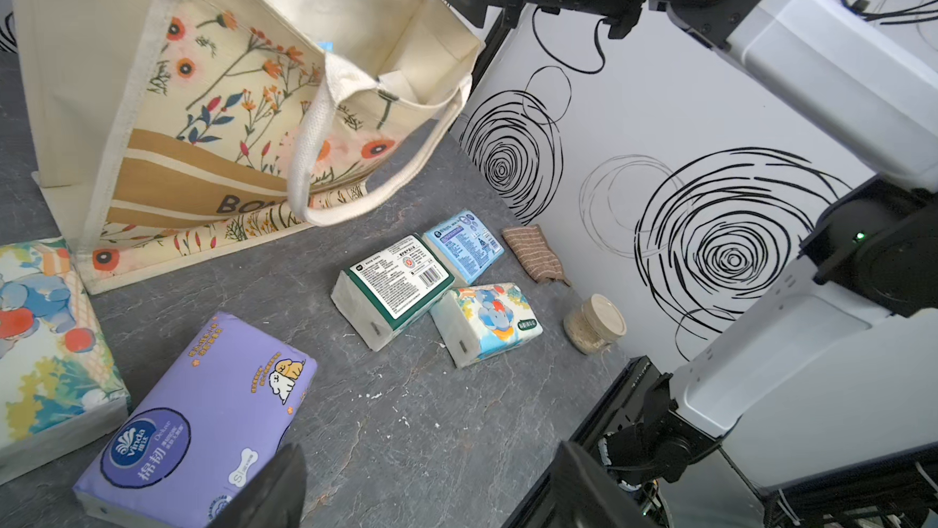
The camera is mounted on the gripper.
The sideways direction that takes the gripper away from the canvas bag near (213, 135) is right.
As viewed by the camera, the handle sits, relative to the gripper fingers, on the left.
